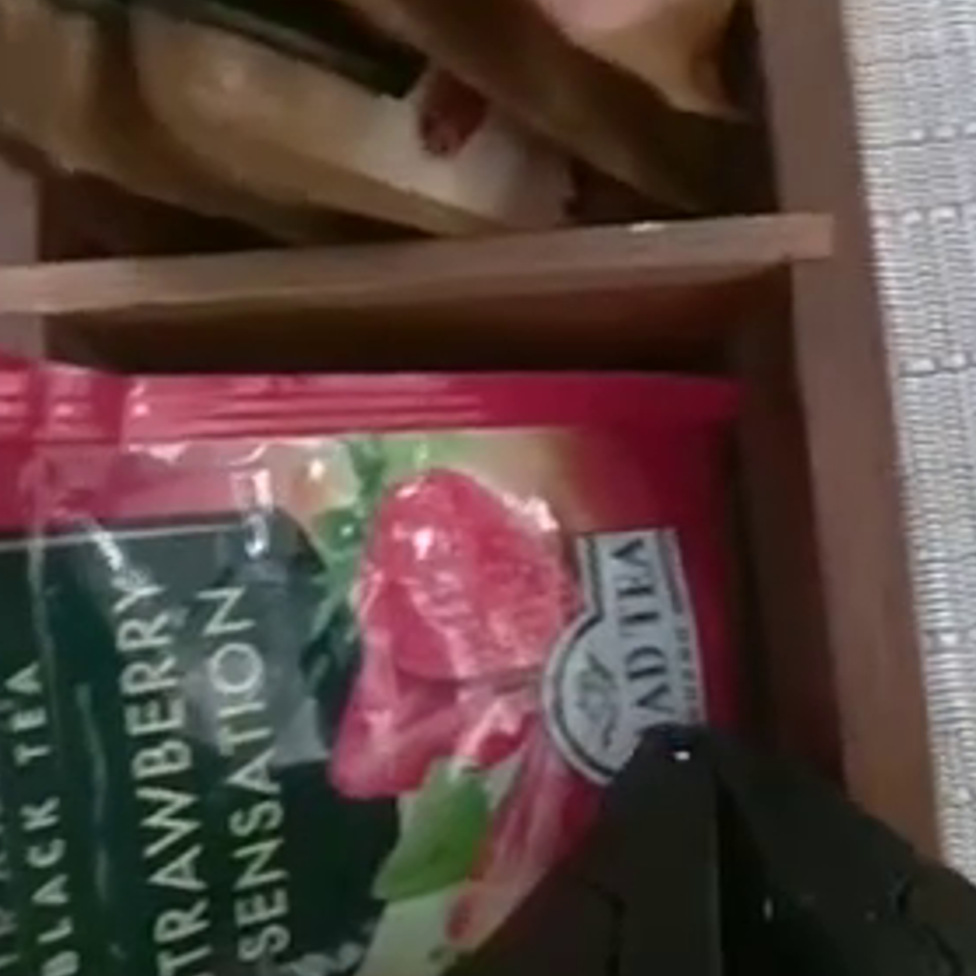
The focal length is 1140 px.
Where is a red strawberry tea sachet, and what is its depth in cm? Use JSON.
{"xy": [372, 582], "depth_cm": 9.8}
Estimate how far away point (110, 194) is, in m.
0.10
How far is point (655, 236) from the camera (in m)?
0.10
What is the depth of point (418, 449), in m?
0.10
